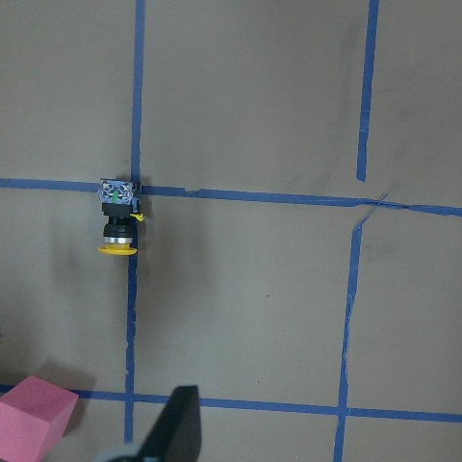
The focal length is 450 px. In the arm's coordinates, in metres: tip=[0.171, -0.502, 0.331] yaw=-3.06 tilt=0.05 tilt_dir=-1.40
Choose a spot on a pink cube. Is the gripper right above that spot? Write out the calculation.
Pink cube: at (29, 419)
Where the gripper would land: (314, 269)
Gap right in the image ≈ -0.293 m
Gap up in the image ≈ -0.142 m
Image right, in the arm's axes = (cos(yaw), sin(yaw)) = (cos(-3.06), sin(-3.06)) = (-0.997, -0.082)
Image up, in the arm's axes = (-sin(yaw), cos(yaw)) = (0.082, -0.997)
Move = gap right * image right + gap up * image up = -0.293 * (-0.997, -0.082) + (-0.142) * (0.082, -0.997) = (0.280, 0.166) m
Goal = tip + move = (0.171, -0.502) + (0.280, 0.166) = (0.451, -0.336) m
Distance to move = sqrt(0.280^2 + 0.166^2) = 0.326 m
Lined up (within 0.02 m)? 0.326 >= 0.02, so no
